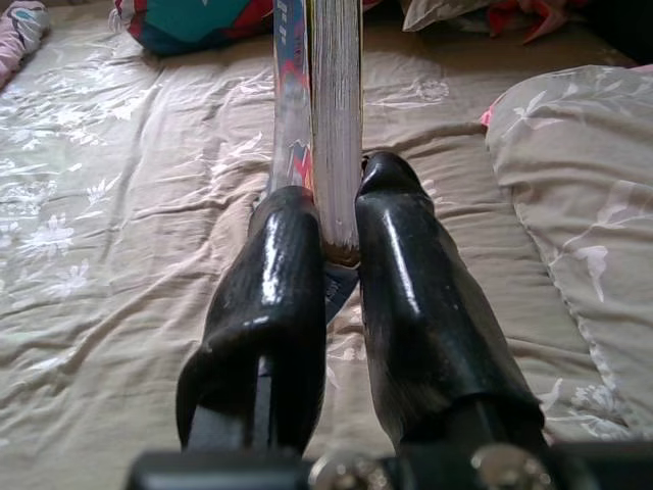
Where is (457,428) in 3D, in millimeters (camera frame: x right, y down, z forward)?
(24, 32, 70)

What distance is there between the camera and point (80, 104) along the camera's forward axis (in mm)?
854

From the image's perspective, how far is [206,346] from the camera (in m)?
0.075

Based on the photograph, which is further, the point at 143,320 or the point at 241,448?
the point at 143,320

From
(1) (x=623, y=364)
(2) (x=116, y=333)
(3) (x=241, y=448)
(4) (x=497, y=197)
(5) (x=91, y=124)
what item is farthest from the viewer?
(5) (x=91, y=124)

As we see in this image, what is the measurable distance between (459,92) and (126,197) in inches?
24.04

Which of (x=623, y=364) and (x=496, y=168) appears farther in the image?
(x=496, y=168)

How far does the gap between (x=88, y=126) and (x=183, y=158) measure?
25.0 cm

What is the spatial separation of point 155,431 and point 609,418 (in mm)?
431

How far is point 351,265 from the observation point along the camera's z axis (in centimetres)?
8.5

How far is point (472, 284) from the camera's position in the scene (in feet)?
0.254

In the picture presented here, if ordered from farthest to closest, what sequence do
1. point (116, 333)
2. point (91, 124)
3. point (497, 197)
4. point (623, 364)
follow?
1. point (91, 124)
2. point (497, 197)
3. point (116, 333)
4. point (623, 364)

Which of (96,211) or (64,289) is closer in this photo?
(64,289)

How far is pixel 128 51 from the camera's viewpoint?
39.14 inches

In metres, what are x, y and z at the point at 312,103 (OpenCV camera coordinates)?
(-0.002, -0.028, 0.084)

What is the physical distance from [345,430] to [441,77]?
0.672m

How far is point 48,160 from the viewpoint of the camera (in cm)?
73.6

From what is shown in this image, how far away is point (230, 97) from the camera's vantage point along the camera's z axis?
0.812 meters

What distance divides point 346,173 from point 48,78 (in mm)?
1122

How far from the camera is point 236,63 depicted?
0.894m

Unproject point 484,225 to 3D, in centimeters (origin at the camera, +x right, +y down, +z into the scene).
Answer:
(22.1, -2.1, 55.1)

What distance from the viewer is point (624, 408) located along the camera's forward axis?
1.160ft

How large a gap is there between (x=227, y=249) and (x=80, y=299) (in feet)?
0.638
